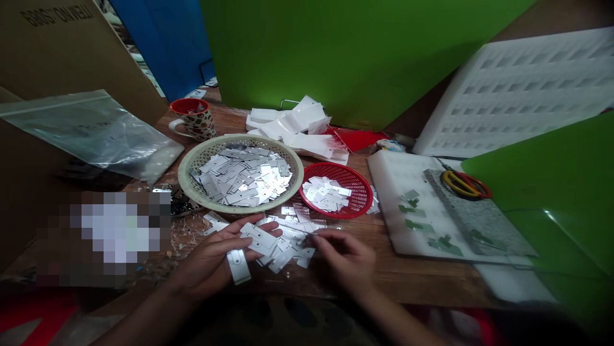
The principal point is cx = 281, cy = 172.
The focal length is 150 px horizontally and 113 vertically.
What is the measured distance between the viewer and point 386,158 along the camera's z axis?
427 millimetres

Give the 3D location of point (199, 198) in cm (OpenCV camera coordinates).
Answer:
(-13.4, 5.7, 24.7)

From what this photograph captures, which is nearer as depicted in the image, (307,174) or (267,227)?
(267,227)

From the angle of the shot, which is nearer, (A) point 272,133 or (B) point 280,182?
(B) point 280,182

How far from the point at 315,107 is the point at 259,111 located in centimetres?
17.9

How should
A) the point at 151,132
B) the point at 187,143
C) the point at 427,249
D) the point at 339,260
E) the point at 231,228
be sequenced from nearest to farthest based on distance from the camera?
the point at 339,260, the point at 231,228, the point at 427,249, the point at 151,132, the point at 187,143

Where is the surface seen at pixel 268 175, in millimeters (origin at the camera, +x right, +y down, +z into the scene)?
(-27, 9, 324)

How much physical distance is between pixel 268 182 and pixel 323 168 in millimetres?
151

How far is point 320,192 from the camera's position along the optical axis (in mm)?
371

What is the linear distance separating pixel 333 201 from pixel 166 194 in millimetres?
353

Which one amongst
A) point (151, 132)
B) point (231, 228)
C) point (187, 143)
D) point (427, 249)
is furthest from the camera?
point (187, 143)

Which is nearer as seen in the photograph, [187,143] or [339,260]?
[339,260]

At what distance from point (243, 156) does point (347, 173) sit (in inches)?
10.15

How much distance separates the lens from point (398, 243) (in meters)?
0.321

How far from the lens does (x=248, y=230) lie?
0.248 m

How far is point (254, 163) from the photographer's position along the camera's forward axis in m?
0.336

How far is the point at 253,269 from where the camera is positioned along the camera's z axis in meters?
0.270

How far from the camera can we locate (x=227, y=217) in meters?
0.317

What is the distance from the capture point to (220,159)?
1.105 feet

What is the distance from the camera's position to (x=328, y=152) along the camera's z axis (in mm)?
419

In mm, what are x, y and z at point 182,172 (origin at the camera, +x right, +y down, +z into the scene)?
(-176, 1, 268)

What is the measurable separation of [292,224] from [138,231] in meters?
0.297

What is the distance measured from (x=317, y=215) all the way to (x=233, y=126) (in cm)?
42.9
